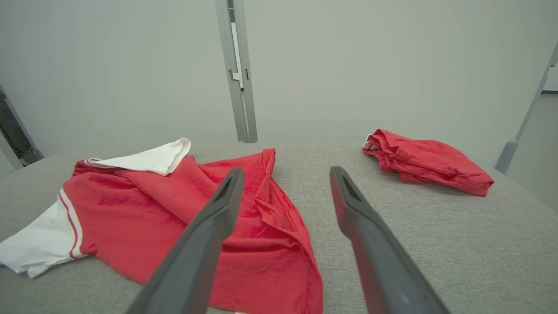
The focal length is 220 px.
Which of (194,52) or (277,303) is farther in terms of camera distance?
(194,52)

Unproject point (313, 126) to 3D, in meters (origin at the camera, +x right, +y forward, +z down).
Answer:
(0.127, 0.785, -0.108)

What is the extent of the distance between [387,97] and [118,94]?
0.967 metres

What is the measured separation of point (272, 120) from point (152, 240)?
0.600 m

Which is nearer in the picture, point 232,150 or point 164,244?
point 164,244

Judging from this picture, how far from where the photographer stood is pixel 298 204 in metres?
0.299

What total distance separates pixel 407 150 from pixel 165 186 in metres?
0.356

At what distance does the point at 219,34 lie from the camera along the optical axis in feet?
2.197

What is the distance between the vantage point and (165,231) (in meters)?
0.264

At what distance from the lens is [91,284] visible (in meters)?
0.217

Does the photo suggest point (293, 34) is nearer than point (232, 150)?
No

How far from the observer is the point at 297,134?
31.76 inches

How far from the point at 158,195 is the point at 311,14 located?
0.633 metres

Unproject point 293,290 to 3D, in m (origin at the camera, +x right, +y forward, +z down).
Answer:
(0.013, 0.184, 0.116)

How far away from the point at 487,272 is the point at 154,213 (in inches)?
15.20

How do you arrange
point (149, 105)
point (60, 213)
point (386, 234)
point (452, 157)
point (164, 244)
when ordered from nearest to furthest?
1. point (386, 234)
2. point (164, 244)
3. point (60, 213)
4. point (452, 157)
5. point (149, 105)

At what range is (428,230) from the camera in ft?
0.832

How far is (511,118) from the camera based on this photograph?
705mm

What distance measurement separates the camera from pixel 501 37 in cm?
60.0

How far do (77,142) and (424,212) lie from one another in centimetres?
124.6

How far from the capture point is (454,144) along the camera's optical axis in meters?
0.767

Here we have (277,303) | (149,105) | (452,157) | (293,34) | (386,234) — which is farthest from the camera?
(149,105)

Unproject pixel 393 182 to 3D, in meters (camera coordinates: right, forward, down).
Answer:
(0.182, 0.337, 0.041)
